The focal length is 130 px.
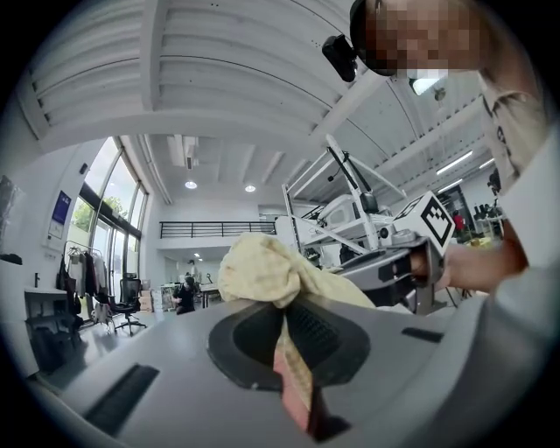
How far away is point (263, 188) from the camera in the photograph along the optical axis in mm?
8186

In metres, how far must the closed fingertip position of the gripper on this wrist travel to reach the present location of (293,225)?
1.00

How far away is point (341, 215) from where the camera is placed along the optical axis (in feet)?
2.89

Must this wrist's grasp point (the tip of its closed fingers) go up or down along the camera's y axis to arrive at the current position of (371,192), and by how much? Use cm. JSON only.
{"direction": "up", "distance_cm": 21.7}

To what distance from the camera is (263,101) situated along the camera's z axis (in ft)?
3.77

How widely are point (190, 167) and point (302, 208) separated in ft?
22.73

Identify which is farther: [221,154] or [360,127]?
[221,154]

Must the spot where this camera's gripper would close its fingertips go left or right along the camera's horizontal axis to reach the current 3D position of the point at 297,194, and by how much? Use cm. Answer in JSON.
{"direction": "right", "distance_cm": 14.0}

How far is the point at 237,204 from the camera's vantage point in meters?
7.20

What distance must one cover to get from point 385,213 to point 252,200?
7.15 meters

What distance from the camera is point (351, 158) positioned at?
751mm

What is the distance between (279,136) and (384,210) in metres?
1.45

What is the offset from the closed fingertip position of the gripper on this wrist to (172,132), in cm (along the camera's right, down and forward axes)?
(-111.1, -99.0, 85.9)

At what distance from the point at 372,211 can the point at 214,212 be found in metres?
7.11

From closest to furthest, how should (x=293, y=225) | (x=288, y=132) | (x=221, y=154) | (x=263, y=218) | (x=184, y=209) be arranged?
(x=293, y=225) < (x=288, y=132) < (x=221, y=154) < (x=184, y=209) < (x=263, y=218)

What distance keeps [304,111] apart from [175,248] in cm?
690.6

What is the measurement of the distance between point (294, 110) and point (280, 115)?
17.8cm

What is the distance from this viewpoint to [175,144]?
3.47 m

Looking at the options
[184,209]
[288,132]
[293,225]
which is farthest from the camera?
[184,209]

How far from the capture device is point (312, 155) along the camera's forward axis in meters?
1.75

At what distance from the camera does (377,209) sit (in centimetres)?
55.2

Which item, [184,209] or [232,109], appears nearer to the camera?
[232,109]

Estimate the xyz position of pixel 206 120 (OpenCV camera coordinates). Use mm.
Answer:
(-724, -1010, 994)

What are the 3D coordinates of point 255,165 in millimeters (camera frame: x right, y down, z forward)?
(-1232, -2919, 6287)

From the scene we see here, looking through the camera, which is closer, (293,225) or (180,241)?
(293,225)

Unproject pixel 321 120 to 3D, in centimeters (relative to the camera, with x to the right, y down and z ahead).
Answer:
(54.8, -138.3, 146.1)

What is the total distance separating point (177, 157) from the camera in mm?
3978
